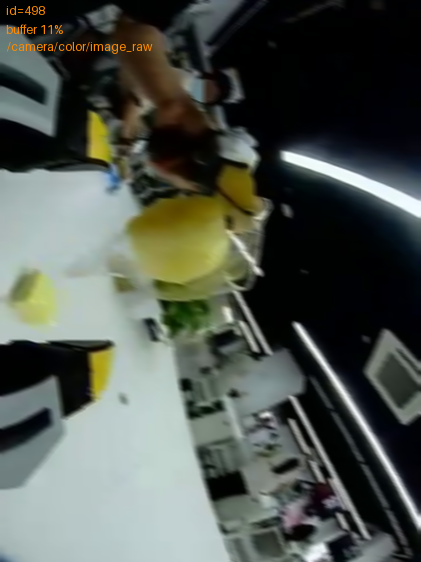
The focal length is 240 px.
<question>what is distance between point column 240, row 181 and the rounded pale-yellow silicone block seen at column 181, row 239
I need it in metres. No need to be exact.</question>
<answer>0.09 m</answer>
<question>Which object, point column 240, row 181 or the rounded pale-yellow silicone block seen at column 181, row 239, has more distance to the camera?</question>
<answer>Point column 240, row 181</answer>
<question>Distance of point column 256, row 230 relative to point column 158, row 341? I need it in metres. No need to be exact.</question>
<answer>1.05 m</answer>
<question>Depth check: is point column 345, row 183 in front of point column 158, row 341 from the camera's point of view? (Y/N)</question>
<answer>N</answer>
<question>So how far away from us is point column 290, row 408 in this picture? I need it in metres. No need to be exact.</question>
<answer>5.30 m</answer>
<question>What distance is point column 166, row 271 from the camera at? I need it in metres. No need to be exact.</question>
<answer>0.15 m</answer>
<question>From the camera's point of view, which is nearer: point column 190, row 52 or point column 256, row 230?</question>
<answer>Point column 256, row 230</answer>
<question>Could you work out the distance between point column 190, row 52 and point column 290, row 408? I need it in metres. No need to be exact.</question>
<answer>7.27 m</answer>
